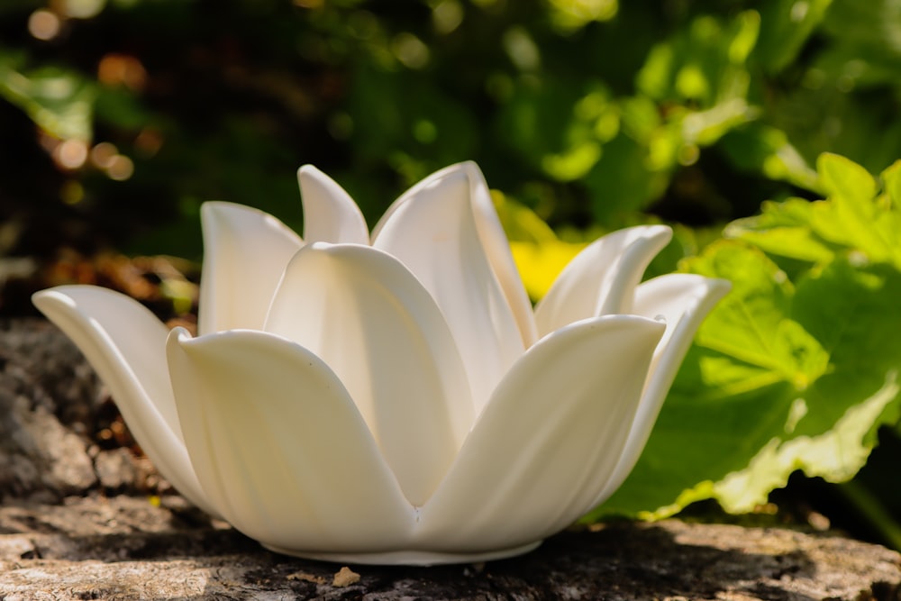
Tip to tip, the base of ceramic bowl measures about 63 mm.
